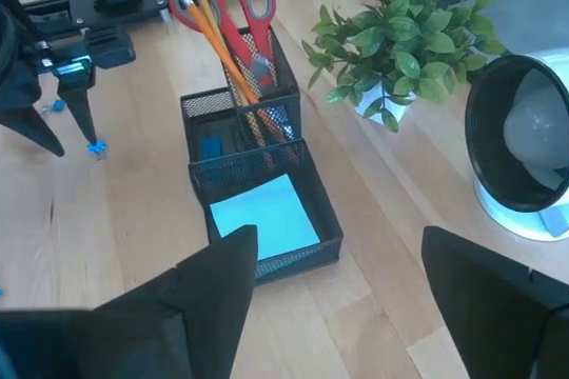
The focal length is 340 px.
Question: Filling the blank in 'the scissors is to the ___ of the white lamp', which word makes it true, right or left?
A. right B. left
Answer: B

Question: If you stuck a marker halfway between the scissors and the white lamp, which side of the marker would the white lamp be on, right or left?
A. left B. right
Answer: B

